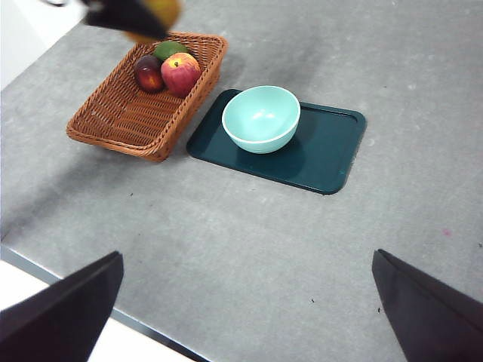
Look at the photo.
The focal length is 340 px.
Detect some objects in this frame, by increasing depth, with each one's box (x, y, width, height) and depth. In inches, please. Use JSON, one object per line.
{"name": "dark green tray", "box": [186, 89, 180, 105], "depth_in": 20.5}
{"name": "light green bowl", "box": [222, 86, 78, 68], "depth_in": 22.2}
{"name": "green avocado", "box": [152, 41, 37, 21], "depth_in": 25.3}
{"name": "brown wicker basket", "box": [66, 32, 162, 129], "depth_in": 25.4}

